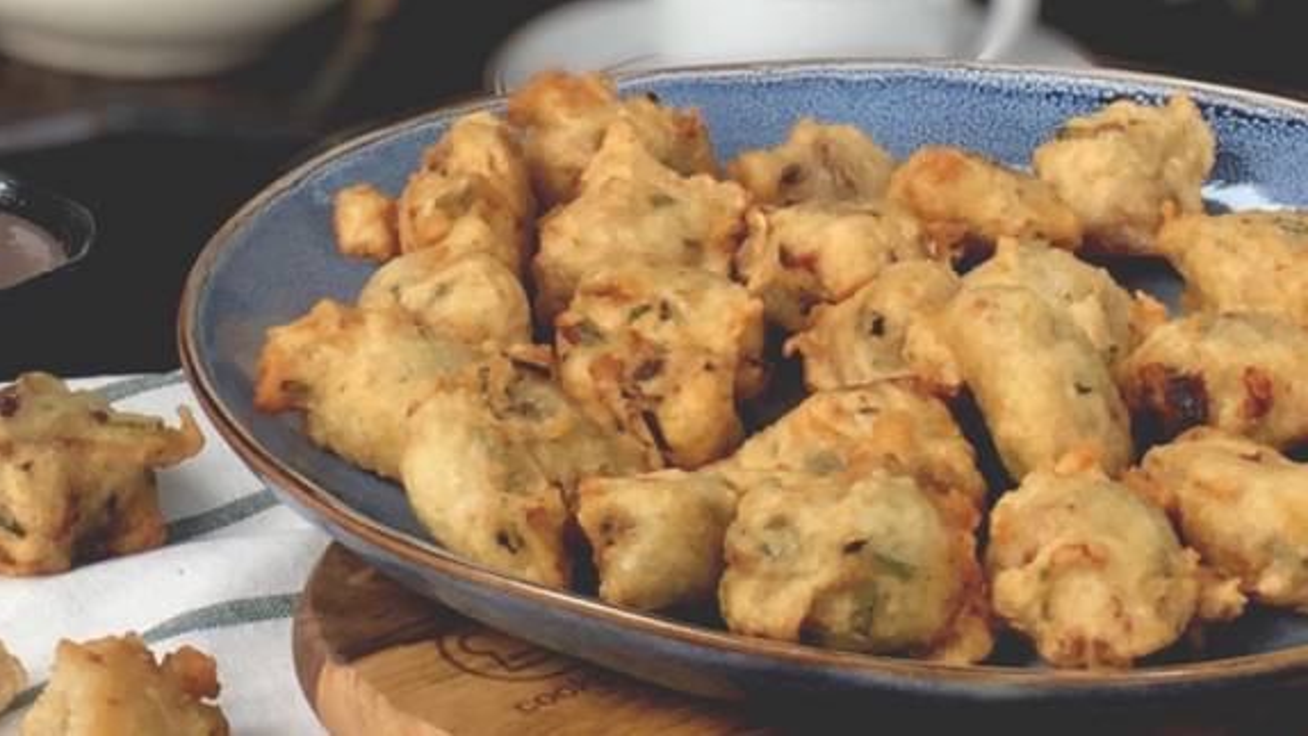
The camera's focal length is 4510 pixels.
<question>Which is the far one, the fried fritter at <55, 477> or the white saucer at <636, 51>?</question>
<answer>white saucer</answer>
